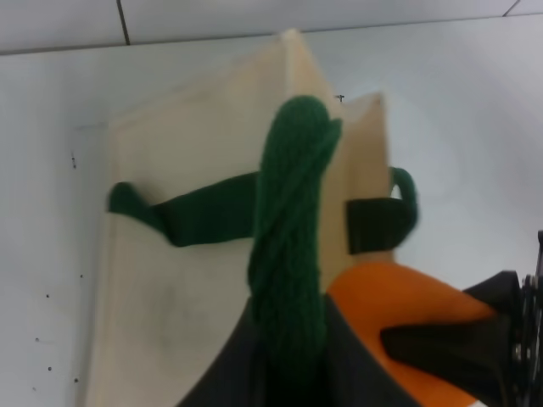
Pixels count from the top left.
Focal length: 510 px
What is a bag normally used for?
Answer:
A bag is normally used for holding and carrying things.
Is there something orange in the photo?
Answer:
Yes, there is.
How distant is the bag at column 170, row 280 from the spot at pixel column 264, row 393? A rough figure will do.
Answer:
36 cm
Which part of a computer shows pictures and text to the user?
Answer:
The monitor, or screen
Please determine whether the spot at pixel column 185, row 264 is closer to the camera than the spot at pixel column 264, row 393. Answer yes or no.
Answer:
no
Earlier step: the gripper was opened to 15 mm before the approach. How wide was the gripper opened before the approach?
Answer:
15 mm
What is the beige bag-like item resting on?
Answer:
It is resting on a pale, flat surface.
